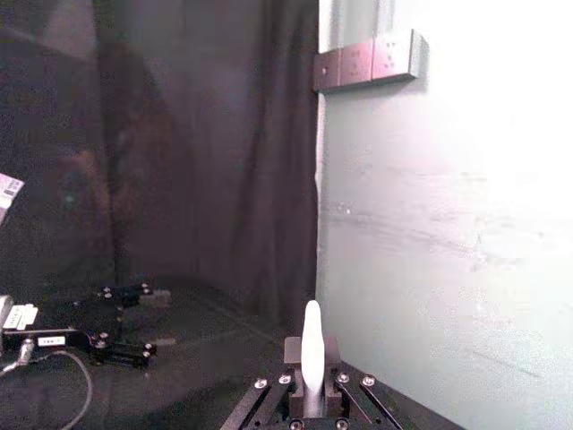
For this image, determine the depth of the point at (292,312).
(A) 38 inches (B) 72 inches (C) 20 inches
(A)
how far apart the point at (304,213) and the point at (147,201)
(A) 7 inches (B) 15 inches
(B)
Tell me the distance between the camera and the point at (147,201).
(A) 65 inches (B) 252 inches (C) 33 inches (D) 127 inches
(C)
From the camera's point of view, which is nearer: the point at (304,213) or the point at (48,288)?
(A) the point at (48,288) (B) the point at (304,213)
(A)
Quick one: the point at (521,375) or the point at (233,103), which is farther out from the camera?
(A) the point at (233,103) (B) the point at (521,375)
(A)
What is the direct line distance between the point at (233,103) and the point at (292,312)?
(A) 228 inches (B) 105 inches (C) 22 inches (D) 48 inches
(C)
What's the depth of the point at (193,182) in this frame?
(A) 14 inches (B) 22 inches (C) 34 inches
(C)
